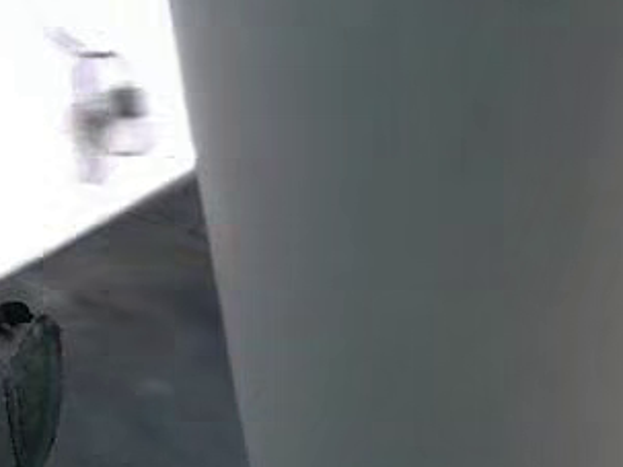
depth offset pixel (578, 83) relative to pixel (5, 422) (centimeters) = -3.7
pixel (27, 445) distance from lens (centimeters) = 8.3
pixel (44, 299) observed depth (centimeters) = 34.9
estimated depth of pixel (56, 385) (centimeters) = 9.2
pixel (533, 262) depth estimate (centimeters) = 4.4
